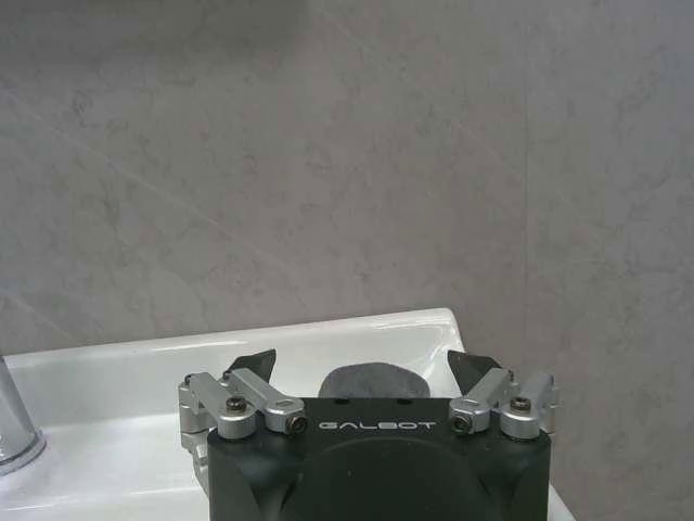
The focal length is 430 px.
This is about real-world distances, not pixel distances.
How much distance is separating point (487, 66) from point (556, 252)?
185 mm

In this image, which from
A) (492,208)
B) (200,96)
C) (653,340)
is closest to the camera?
(200,96)

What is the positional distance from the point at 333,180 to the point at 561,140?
0.689 ft

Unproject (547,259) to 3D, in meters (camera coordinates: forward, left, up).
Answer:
(0.409, -0.201, 0.004)

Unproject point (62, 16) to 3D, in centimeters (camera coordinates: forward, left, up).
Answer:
(33.5, 22.3, 19.8)

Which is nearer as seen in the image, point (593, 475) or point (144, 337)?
point (144, 337)

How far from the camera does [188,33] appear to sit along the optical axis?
0.342m

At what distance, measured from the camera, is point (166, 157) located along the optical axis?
1.203 ft

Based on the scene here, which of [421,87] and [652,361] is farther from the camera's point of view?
[652,361]

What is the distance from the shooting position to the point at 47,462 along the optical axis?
13.85 inches

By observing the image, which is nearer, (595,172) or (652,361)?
(595,172)

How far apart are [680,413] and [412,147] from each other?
1.380 feet

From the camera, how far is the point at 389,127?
0.369 meters

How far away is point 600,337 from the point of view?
0.433 m

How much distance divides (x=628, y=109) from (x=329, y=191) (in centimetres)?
27.9

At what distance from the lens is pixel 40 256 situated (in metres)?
0.384

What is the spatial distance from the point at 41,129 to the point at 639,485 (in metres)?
0.721

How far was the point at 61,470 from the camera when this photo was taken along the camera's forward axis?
0.343 meters

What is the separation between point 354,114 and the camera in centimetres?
36.5

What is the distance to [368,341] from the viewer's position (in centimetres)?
39.1

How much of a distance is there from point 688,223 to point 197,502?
501mm

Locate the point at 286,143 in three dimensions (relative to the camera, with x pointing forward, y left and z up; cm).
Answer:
(36.9, 4.7, 10.5)

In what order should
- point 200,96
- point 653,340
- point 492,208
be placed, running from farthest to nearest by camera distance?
point 653,340
point 492,208
point 200,96
